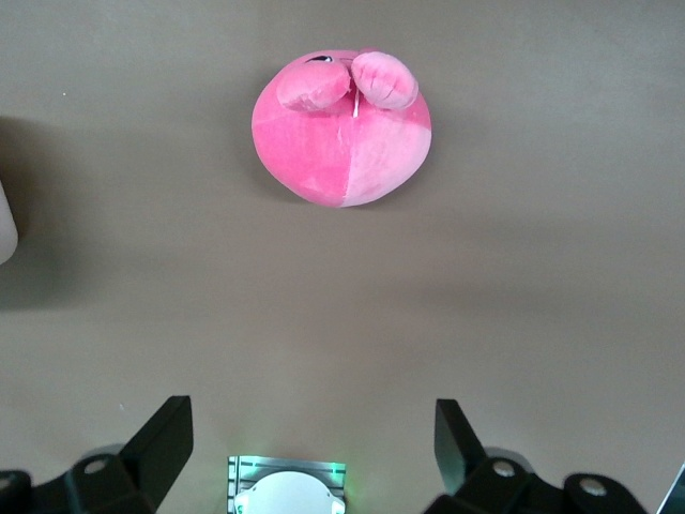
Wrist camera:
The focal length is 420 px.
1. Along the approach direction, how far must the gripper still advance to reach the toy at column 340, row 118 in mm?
216 mm
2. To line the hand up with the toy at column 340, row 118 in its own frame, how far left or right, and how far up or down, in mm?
right: 9 mm, then up: 158 mm
